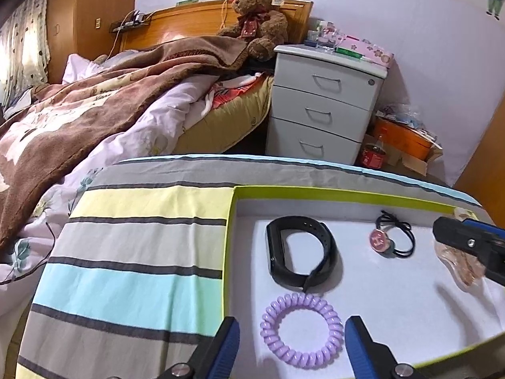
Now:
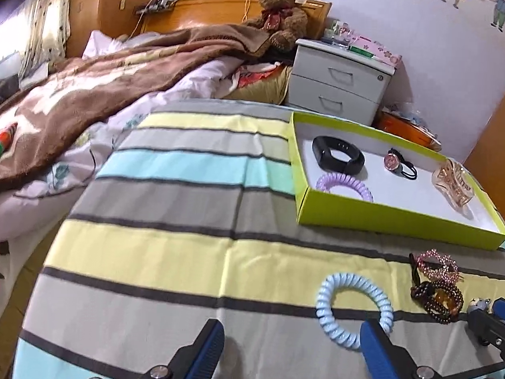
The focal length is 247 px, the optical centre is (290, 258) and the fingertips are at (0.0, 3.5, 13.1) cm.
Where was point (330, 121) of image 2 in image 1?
[289, 190]
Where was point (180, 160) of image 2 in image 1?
[104, 285]
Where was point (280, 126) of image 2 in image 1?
[228, 198]
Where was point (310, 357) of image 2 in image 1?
out of view
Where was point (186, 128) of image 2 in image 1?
[115, 220]
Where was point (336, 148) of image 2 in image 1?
[302, 228]
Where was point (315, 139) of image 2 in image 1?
[268, 226]
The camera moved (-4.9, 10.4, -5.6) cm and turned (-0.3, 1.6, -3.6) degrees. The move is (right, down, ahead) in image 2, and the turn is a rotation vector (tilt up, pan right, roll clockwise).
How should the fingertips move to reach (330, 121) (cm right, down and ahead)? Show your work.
Match in image 1: (289, 190)
Lens distortion: too large to triangulate
Depth ≈ 25.7 cm
Right of the camera ≈ 4.7 cm
Down from the camera ≈ -16.1 cm
From the fingertips = (right, down, depth) - fingertips = (4.7, -16.1, 25.7) - (0.0, 3.5, 13.1) = (4.7, -19.6, 12.6) cm
Between the fingers? no
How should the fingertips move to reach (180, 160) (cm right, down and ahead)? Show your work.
Match in image 1: (104, 285)
Lens distortion: too large to triangulate
Depth ≈ 20.5 cm
Right of the camera ≈ -10.5 cm
Down from the camera ≈ -9.3 cm
From the fingertips = (right, down, depth) - fingertips = (-10.5, -9.3, 20.5) - (0.0, 3.5, 13.1) = (-10.5, -12.8, 7.4) cm
Between the fingers? no
